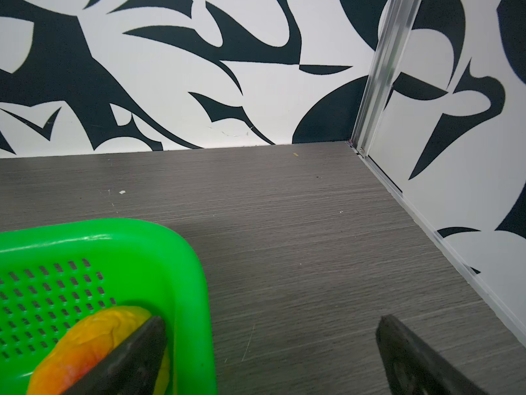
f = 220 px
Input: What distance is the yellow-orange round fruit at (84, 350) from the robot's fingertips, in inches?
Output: 4.0 in.
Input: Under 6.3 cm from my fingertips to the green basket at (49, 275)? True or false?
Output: False.
